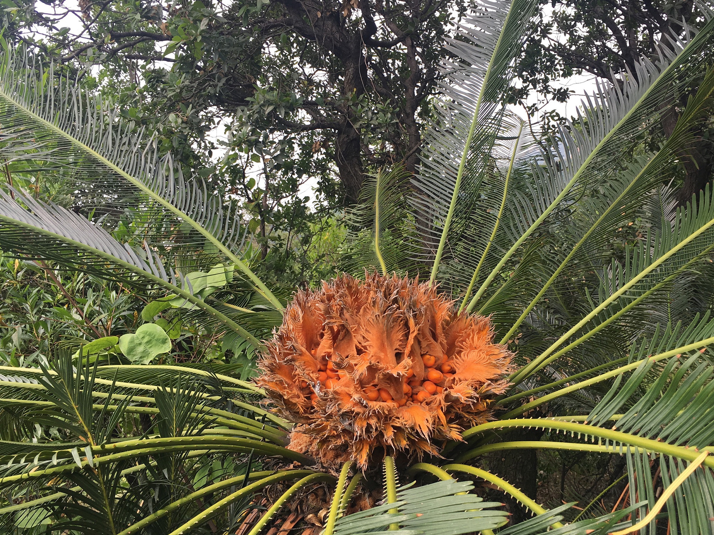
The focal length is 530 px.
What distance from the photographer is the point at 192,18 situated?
248cm

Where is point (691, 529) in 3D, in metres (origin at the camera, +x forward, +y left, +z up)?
(0.71, -0.47, -0.37)

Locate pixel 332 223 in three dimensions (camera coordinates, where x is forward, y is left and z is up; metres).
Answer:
(3.44, 0.15, 0.28)

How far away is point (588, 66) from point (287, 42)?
2138 millimetres

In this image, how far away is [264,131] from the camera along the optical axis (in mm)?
2518

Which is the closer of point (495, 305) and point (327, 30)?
point (495, 305)

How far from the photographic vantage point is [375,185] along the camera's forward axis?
2293mm

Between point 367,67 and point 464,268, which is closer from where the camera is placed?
point 464,268

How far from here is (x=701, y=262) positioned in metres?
1.84

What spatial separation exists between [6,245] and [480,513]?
4.81 feet

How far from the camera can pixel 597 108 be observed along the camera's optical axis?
1864mm

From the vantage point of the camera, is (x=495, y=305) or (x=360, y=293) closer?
(x=360, y=293)

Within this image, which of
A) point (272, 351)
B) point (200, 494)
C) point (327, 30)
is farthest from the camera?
point (327, 30)

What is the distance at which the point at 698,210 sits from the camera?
151 cm

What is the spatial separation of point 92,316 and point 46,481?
45.4 inches

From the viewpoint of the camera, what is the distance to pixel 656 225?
221 centimetres

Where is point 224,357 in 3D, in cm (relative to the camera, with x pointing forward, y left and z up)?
(232, 57, -39)

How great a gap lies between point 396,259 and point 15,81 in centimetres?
154

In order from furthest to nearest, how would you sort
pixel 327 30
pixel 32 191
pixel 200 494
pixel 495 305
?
pixel 327 30, pixel 32 191, pixel 495 305, pixel 200 494

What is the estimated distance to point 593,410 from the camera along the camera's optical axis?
3.21 feet

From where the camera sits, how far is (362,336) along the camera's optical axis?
53.9 inches

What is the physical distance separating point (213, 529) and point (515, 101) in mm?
3140

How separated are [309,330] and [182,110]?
5.61 feet
